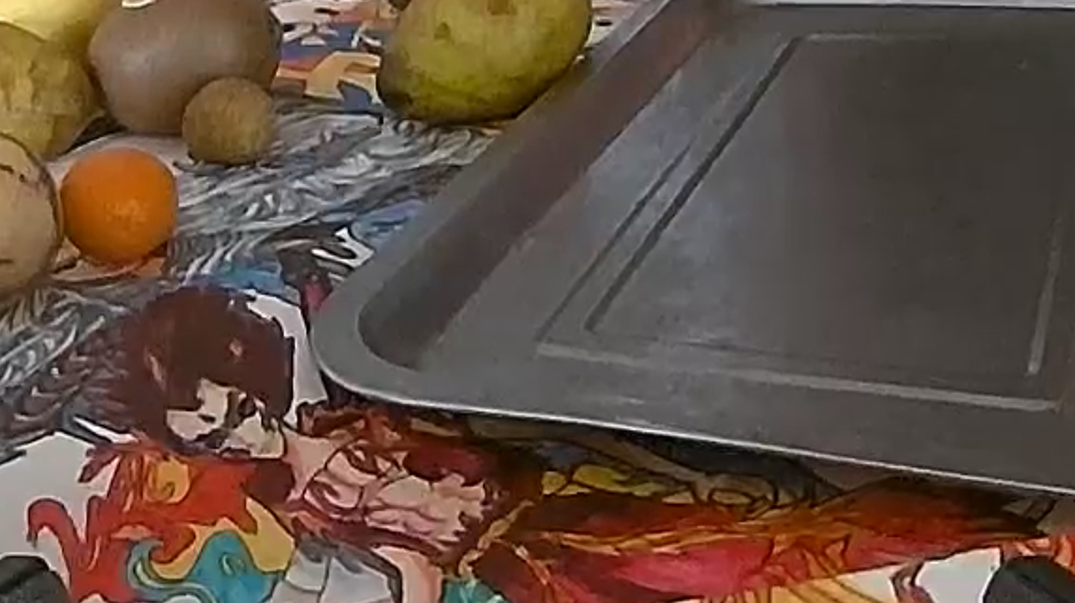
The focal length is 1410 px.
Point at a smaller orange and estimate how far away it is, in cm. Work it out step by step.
Pixel: (117, 196)
Endpoints: (118, 145), (118, 263)
Size in pixels = 263 − 145 = 118 px
Actual size ≈ 3.2 cm
Distance from the camera = focal length × actual size / size in pixels = 1410 × 3.2 / 118 = 38.2 cm
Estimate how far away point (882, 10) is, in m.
0.48
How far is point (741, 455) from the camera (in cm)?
27.2
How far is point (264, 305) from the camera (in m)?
0.33
